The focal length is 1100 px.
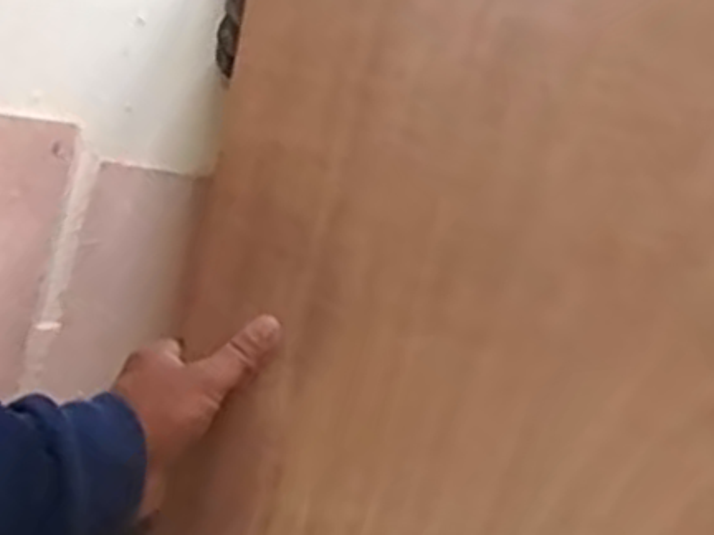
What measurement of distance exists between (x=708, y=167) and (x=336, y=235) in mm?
217

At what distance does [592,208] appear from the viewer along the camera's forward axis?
0.623 metres

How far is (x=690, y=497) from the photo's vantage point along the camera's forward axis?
583mm

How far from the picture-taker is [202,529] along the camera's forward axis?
61.1 cm

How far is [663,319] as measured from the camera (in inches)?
23.66

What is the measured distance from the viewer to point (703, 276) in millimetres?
604

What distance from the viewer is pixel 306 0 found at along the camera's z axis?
0.668 metres

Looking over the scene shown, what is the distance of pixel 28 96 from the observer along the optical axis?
155.0 cm

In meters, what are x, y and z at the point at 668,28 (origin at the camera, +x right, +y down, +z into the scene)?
(0.187, -0.143, 0.648)

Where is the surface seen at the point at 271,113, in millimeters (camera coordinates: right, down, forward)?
(-49, -91, 645)

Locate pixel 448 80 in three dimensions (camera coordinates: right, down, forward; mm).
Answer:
(56, -113, 655)

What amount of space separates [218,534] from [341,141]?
23.4 centimetres

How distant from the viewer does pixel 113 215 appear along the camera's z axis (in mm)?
1546

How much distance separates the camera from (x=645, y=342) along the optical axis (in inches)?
23.62
